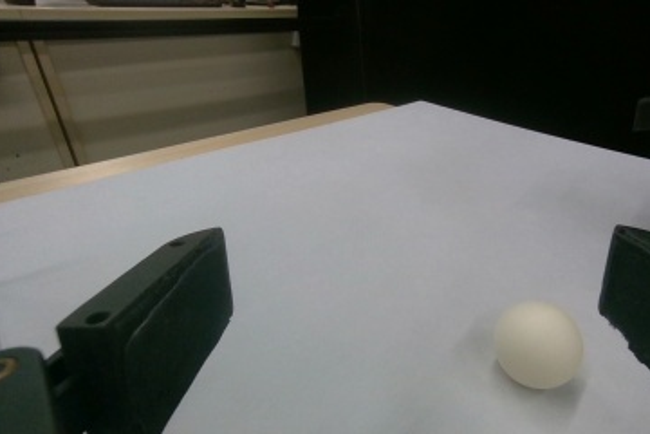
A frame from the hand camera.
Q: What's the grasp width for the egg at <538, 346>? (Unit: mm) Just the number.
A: 39
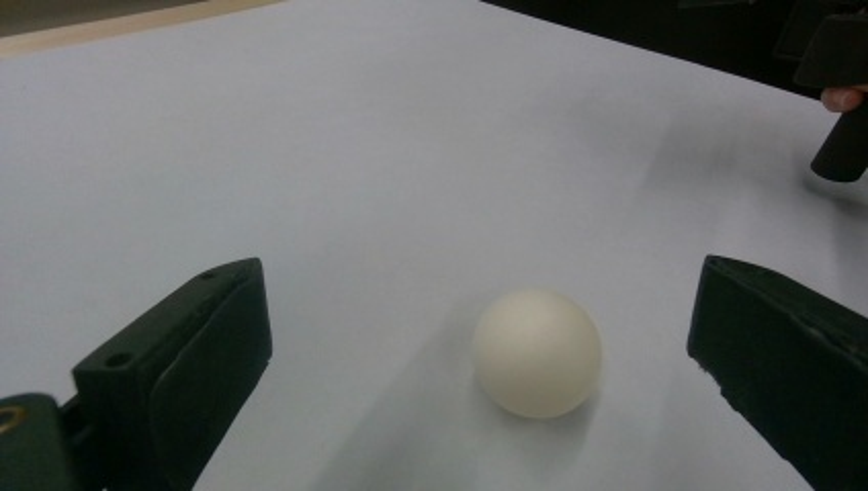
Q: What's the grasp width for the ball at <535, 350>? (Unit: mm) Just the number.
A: 40
